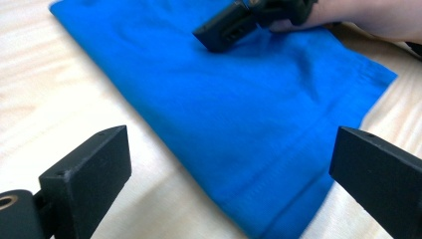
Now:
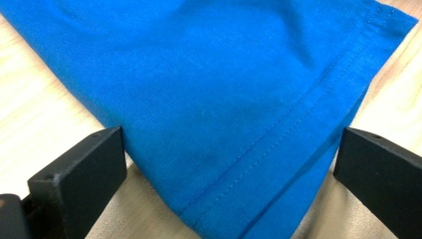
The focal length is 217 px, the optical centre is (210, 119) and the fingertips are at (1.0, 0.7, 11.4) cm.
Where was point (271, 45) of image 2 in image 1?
[286, 83]
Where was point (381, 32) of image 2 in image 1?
[371, 81]
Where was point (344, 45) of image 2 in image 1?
[344, 88]
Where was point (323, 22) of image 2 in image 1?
[328, 70]
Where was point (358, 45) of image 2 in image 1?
[354, 89]
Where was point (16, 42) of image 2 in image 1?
[76, 54]
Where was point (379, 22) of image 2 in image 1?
[370, 74]
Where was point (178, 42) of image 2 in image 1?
[214, 71]
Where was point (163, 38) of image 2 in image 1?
[202, 66]
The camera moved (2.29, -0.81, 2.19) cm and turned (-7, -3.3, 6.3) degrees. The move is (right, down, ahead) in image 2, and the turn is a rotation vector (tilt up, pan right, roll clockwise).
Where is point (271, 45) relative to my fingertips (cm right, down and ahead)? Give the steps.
In image 1: (286, 83)
Lens distortion: small
Corrected for the turn = (286, 83) rotated by (7, 3.3, -6.3) degrees = (297, 45)
Shift in x = 297 - 271 = 26 px
Pixels from centre = 297 - 210 = 87 px
Depth = (focal length × move right - pixels from centre × move ahead) / shift = (217 × 2.29 - 87 × 2.19) / 26 = (496.93 - 190.53) / 26 = 306.4 / 26 = 11.8 cm
Right of the camera = (x - centre x) × depth / focal length = (271 - 210) × 11.8 / 217 = 3.3 cm
Down from the camera = (y - centre y) × depth / focal length = (45 - 119) × 11.8 / 217 = -4.0 cm
Offset = (right, down, depth) - fingertips = (3.3, -4.0, 11.8) - (1.0, 0.7, 11.4) = (2.3, -4.7, 0.4) cm
Is that point where the fingertips would close? no
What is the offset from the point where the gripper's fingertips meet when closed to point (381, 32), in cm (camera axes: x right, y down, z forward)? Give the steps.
In image 1: (371, 81)
Lens distortion: small
Corrected for the turn = (371, 81) rotated by (7, 3.3, -6.3) degrees = (390, 31)
Shift in x = 390 - 381 = 9 px, too small to triangulate
Estimated depth ≈ 12.7 cm
Right of the camera = (x - centre x) × depth / focal length = (381 - 210) × 12.7 / 217 = 10.0 cm
Down from the camera = (y - centre y) × depth / focal length = (32 - 119) × 12.7 / 217 = -5.1 cm
Offset = (right, down, depth) - fingertips = (10.0, -5.1, 12.7) - (1.0, 0.7, 11.4) = (9.0, -5.8, 1.3) cm
Is that point where the fingertips would close? no
